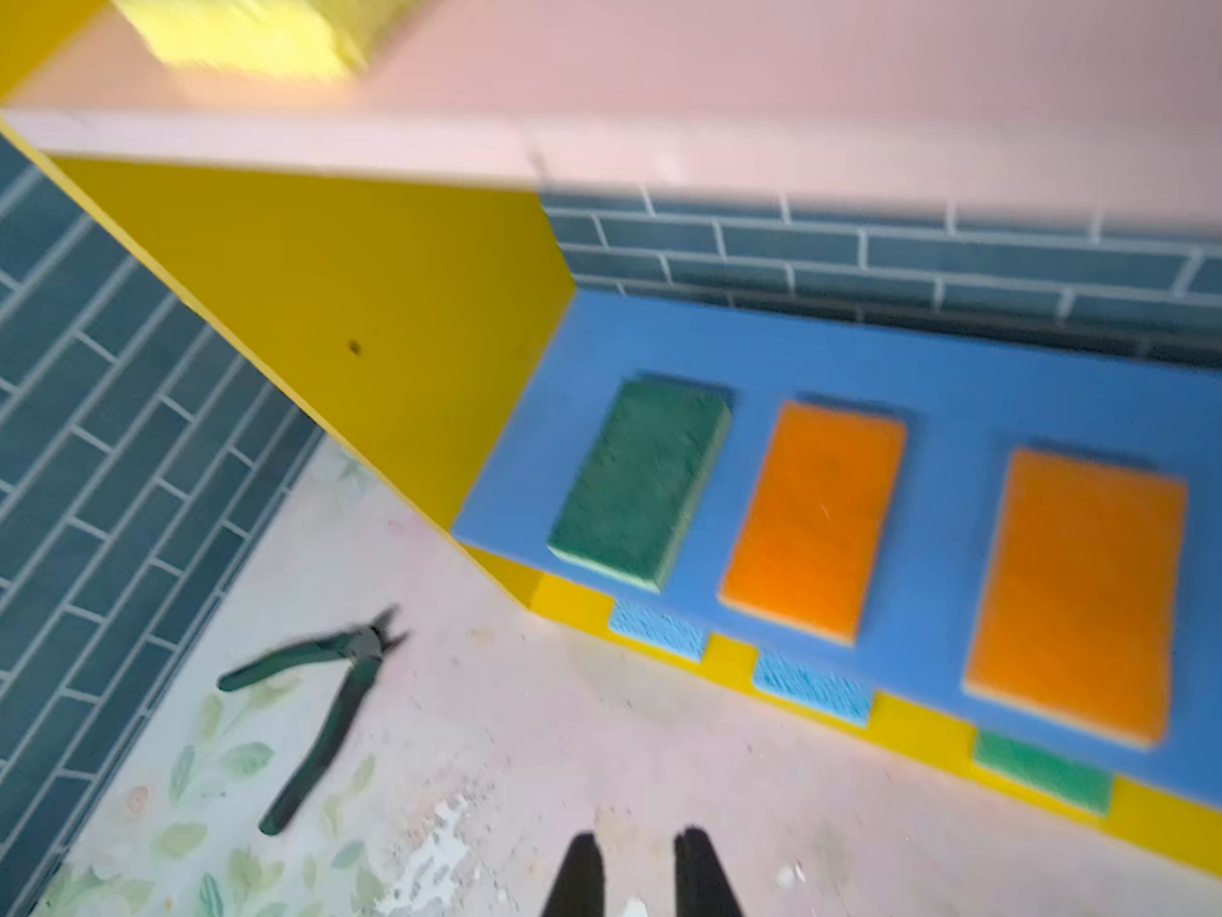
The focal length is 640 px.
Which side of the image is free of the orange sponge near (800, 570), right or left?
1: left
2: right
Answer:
1
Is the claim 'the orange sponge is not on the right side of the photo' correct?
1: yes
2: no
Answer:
2
